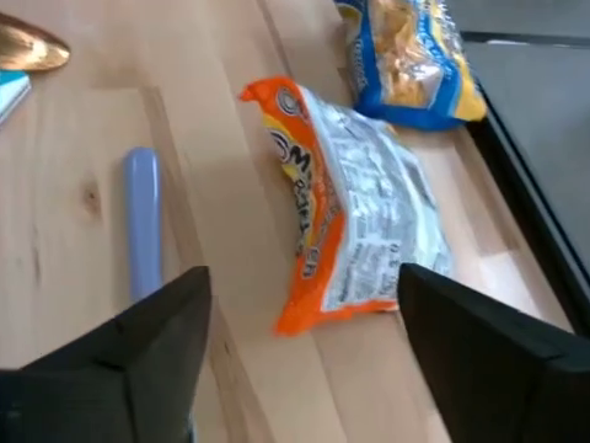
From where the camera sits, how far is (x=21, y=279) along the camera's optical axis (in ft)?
0.57

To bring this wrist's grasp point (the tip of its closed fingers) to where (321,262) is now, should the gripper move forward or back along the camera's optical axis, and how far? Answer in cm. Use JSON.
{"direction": "forward", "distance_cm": 6.1}

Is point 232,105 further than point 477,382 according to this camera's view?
Yes

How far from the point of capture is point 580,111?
6.901 ft

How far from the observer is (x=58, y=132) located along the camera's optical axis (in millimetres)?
205

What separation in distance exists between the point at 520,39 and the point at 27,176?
8.489 feet

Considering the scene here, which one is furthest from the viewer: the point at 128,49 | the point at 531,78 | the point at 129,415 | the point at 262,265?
the point at 531,78

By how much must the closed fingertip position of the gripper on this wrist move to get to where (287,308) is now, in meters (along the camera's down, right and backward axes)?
(0.019, -0.009, -0.062)

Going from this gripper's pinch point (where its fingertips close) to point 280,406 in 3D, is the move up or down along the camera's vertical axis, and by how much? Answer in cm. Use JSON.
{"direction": "down", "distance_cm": 7.2}

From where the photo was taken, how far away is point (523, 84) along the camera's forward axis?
202.1 centimetres

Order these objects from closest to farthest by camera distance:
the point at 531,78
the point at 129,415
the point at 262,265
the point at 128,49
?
the point at 129,415, the point at 262,265, the point at 128,49, the point at 531,78

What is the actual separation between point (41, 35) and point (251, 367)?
0.21 m

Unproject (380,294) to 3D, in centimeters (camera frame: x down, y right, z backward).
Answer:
(3.4, 3.9, -18.8)

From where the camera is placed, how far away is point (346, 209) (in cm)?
17.3

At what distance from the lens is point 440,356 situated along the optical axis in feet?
0.28

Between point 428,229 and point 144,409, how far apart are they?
173mm

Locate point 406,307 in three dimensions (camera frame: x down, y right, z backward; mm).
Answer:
(22, 28, -103)

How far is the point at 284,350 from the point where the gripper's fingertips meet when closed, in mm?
108

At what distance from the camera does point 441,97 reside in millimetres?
273

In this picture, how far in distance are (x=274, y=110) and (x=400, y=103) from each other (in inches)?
3.66

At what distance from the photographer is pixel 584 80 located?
7.352 ft

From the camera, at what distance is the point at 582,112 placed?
2102 millimetres

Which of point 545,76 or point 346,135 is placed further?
point 545,76

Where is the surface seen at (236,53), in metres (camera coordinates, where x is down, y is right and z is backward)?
(-0.114, -0.040, -0.270)

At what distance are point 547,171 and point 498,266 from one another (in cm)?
183.5

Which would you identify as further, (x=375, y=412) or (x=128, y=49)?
(x=128, y=49)

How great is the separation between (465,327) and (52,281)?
17.6 cm
